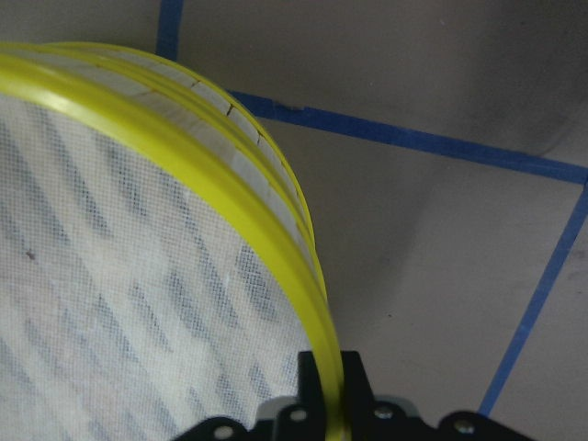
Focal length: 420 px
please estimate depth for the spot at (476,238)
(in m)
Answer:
The spot at (476,238) sits about 0.251 meters away.
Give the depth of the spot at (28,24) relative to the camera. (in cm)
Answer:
It's about 19.4 centimeters away.
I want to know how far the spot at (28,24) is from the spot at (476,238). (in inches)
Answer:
They're about 10.1 inches apart.
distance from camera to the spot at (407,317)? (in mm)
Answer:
That's 267 millimeters.
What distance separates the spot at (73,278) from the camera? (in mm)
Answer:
Roughly 154 millimeters.
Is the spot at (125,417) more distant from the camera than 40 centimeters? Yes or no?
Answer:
no
